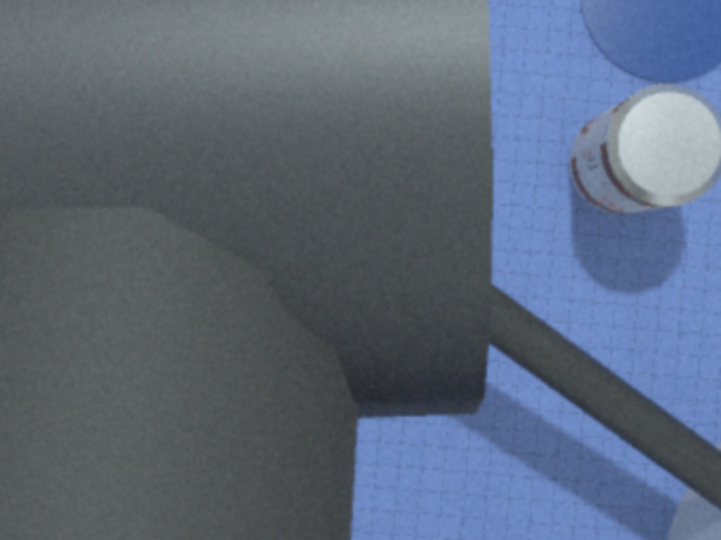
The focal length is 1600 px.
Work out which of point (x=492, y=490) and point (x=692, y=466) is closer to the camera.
Point (x=692, y=466).
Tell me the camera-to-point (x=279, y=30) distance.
23.5 cm.
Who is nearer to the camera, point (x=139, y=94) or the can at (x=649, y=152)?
Point (x=139, y=94).
